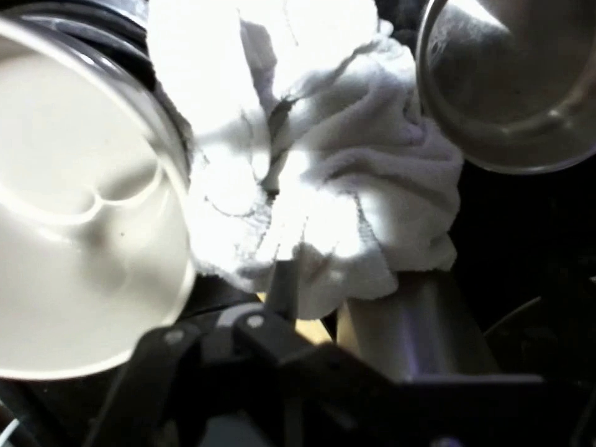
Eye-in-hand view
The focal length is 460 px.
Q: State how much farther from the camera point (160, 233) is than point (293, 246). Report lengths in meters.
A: 0.075 metres
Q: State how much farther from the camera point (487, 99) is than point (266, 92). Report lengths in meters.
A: 0.049 metres
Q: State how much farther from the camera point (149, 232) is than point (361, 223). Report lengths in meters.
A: 0.077 metres
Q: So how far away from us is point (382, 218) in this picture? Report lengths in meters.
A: 0.180 metres
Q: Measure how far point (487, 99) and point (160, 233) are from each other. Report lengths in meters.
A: 0.188 metres
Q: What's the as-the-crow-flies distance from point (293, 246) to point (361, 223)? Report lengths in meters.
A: 0.028 metres
